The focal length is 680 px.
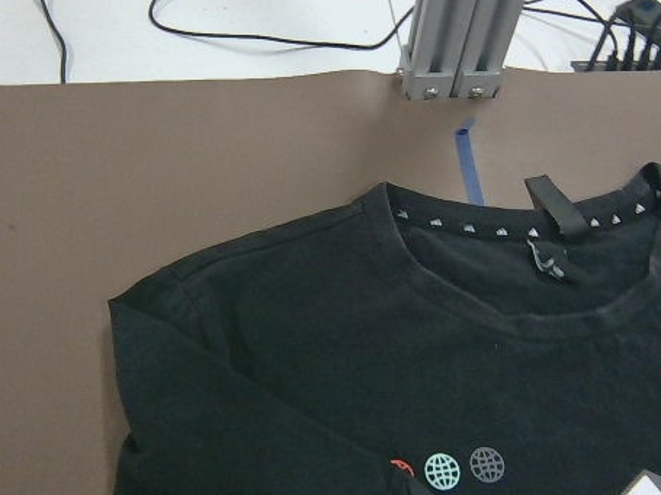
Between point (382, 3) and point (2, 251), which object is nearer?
point (2, 251)

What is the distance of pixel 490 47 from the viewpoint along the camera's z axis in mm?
438

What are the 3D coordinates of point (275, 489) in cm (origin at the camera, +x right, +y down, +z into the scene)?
(-2.6, 11.5, 31.8)

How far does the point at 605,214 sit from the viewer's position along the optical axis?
42.4cm

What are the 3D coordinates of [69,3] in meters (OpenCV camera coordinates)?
(-0.252, -0.236, 0.674)

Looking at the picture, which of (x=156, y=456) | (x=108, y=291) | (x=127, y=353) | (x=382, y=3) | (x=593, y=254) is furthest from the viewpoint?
(x=382, y=3)

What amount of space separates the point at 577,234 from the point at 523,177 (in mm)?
55

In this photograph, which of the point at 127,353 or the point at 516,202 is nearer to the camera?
the point at 127,353

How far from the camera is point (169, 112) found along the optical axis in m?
0.455

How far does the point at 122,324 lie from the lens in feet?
1.163

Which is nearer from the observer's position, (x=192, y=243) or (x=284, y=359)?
(x=284, y=359)

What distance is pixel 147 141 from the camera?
0.440m

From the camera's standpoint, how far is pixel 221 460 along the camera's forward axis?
322mm

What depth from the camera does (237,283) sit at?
0.376m

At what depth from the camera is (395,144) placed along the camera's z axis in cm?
45.0

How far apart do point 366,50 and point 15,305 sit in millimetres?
423

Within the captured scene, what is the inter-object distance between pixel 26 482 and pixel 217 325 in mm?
114

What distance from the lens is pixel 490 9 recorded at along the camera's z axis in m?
0.412

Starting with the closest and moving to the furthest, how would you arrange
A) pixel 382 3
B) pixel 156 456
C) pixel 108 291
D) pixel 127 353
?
pixel 156 456, pixel 127 353, pixel 108 291, pixel 382 3

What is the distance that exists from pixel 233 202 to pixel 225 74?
25.6 cm

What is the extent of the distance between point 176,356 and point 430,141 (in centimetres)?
22.0

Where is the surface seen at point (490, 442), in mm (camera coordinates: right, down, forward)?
(81, 99, 337)

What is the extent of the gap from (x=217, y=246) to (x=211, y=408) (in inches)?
3.90
